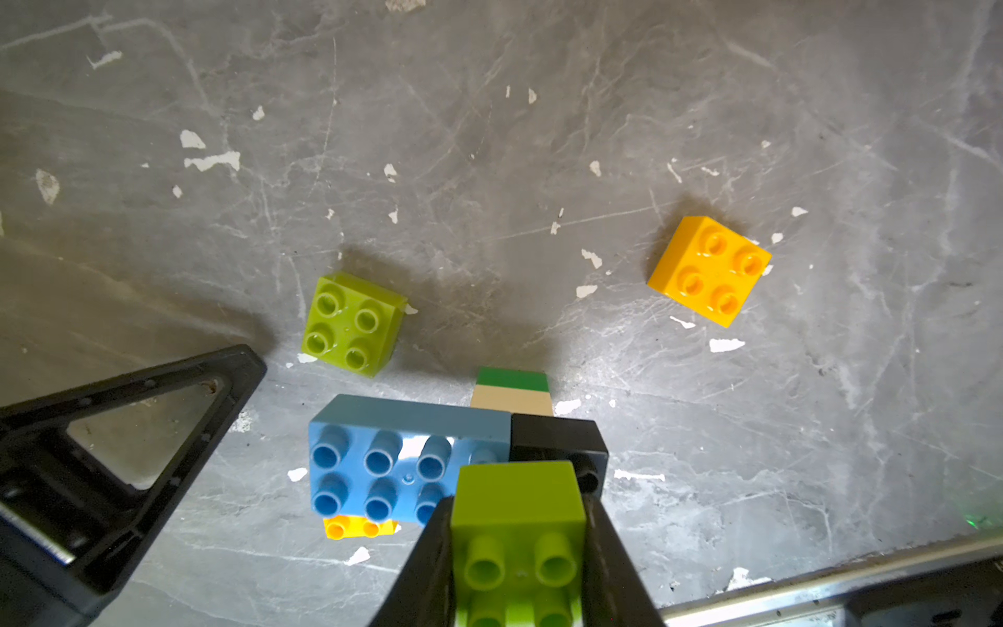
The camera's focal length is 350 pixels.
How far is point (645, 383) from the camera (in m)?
0.172
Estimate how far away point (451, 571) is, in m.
0.078
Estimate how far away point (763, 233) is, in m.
0.158
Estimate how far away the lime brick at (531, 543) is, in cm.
7.5
